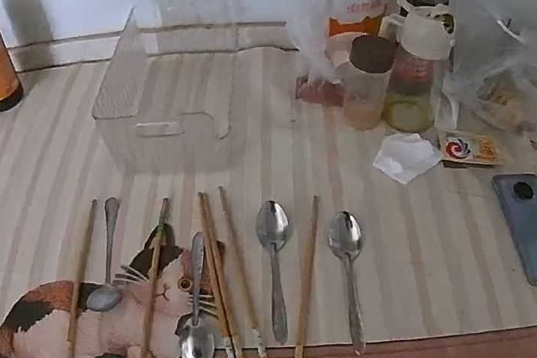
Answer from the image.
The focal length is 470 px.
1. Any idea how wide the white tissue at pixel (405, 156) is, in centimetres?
around 7 centimetres
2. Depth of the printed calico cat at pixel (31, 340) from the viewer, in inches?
around 16 inches
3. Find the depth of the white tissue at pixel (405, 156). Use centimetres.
around 58 centimetres
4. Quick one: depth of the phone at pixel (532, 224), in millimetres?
around 542 millimetres
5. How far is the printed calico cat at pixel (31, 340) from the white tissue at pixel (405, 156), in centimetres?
around 49 centimetres
